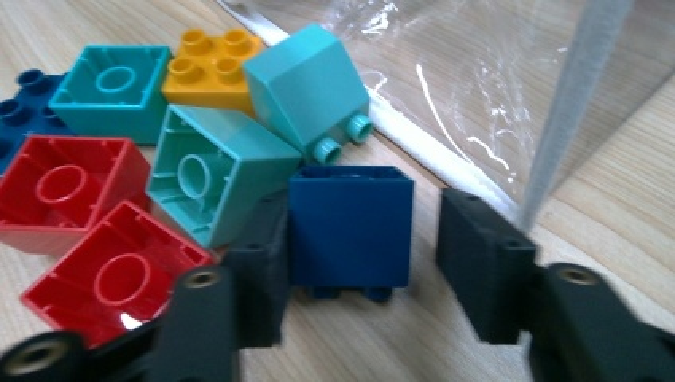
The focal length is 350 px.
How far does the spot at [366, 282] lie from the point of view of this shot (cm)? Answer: about 8.2 centimetres
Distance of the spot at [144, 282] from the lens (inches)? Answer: about 3.6 inches
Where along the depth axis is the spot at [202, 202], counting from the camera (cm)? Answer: about 10.4 centimetres
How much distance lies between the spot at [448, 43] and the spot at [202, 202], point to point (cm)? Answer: about 13.1 centimetres
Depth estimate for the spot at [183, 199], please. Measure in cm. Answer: about 11.1 centimetres
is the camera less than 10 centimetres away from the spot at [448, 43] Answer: nope
